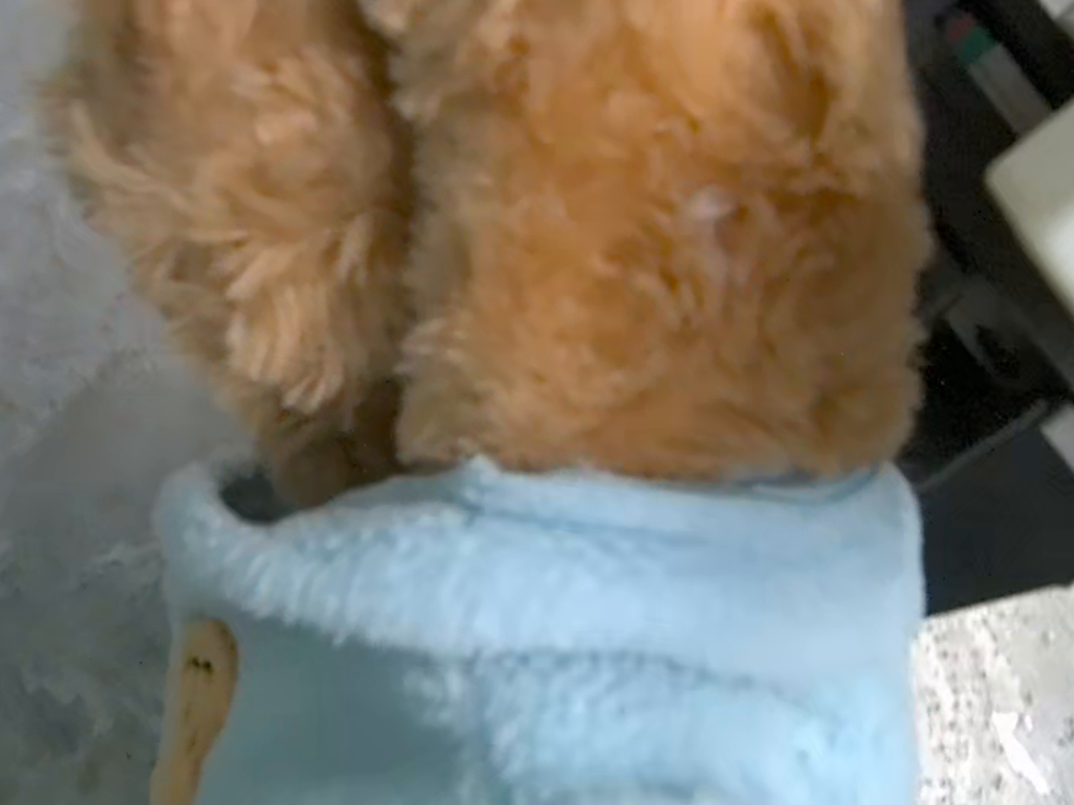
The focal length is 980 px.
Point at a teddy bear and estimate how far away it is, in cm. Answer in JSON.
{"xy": [484, 129], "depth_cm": 8.7}
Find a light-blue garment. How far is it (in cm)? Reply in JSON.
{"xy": [560, 782], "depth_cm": 8.0}
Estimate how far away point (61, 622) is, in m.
0.271
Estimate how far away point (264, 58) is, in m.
0.102
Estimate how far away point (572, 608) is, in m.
0.084
